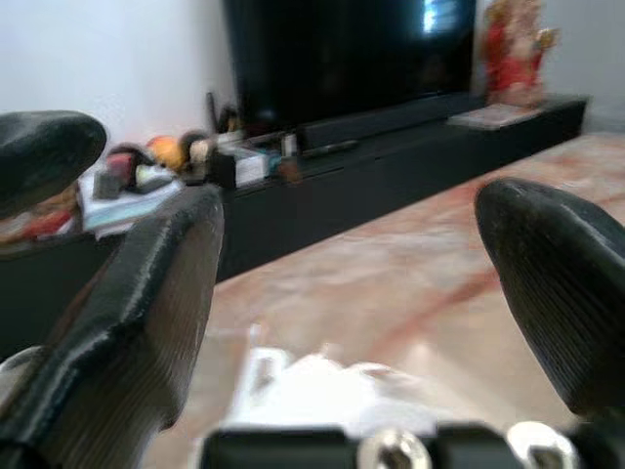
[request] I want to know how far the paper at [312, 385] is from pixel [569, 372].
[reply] 16.6 centimetres
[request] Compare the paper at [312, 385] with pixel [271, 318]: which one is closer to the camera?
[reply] The paper at [312, 385]
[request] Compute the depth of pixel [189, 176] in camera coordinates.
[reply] 114.3 centimetres
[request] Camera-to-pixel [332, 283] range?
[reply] 33.4 centimetres
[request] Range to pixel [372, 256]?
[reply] 36.9 centimetres
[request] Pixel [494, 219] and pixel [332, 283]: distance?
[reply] 24.8 centimetres
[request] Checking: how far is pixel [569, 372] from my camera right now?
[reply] 7.1 centimetres
